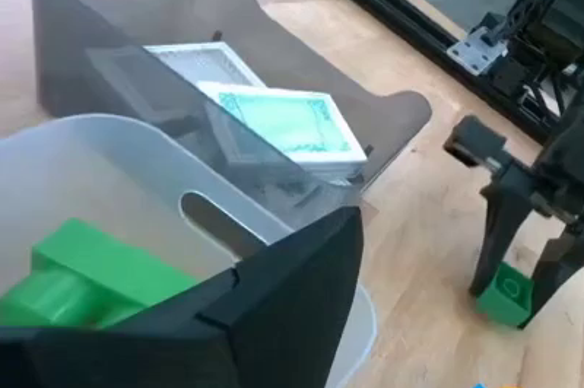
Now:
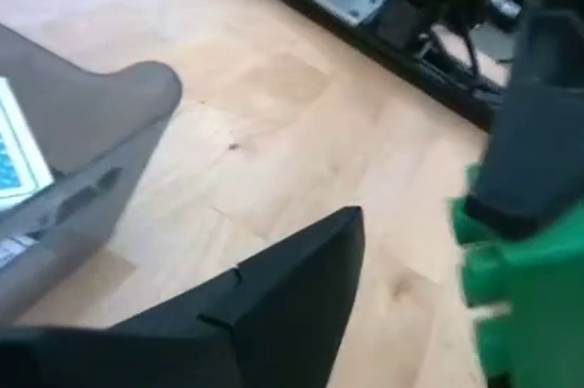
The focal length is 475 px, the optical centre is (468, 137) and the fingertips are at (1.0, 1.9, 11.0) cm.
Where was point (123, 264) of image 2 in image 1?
[372, 209]
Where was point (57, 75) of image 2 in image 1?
[355, 94]
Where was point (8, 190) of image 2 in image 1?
[347, 152]
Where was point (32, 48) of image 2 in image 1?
[339, 77]
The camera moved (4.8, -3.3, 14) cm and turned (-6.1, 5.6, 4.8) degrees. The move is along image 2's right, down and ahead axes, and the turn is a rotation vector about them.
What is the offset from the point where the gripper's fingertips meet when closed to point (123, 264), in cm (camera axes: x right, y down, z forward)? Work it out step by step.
Same point in image 1: (372, 209)
Lens distortion: small
Without the rotation = (372, 209) rotated by (6.1, -5.6, -4.8) degrees = (328, 169)
Parallax in x = 328 - 123 = 205 px
Pixels from centre = 328 - 468 = -140 px
Depth = (focal length * move right - pixels from centre * move ahead) / parallax = (475 * 4.8 - (-140) * 14) / 205 = (2280 - (-1960)) / 205 = 4240 / 205 = 20.7 cm
Right of the camera ≈ -15.2 cm
Down from the camera ≈ 5.6 cm
From the fingertips = (right, down, depth) - fingertips = (-15.2, 5.6, 20.7) - (1.0, 1.9, 11.0) = (-16.2, 3.7, 9.7) cm
Between the fingers? no
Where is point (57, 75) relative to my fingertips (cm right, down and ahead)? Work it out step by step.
Same point in image 1: (355, 94)
Lens distortion: small
Without the rotation = (355, 94) rotated by (6.1, -5.6, -4.8) degrees = (297, 52)
Parallax in x = 297 - 57 = 240 px
Pixels from centre = 297 - 468 = -171 px
Depth = (focal length * move right - pixels from centre * move ahead) / parallax = (475 * 4.8 - (-171) * 14) / 240 = (2280 - (-2394)) / 240 = 4674 / 240 = 19.5 cm
Right of the camera ≈ -17.1 cm
Down from the camera ≈ -2.6 cm
From the fingertips = (right, down, depth) - fingertips = (-17.1, -2.6, 19.5) - (1.0, 1.9, 11.0) = (-18.1, -4.5, 8.5) cm
Between the fingers? no
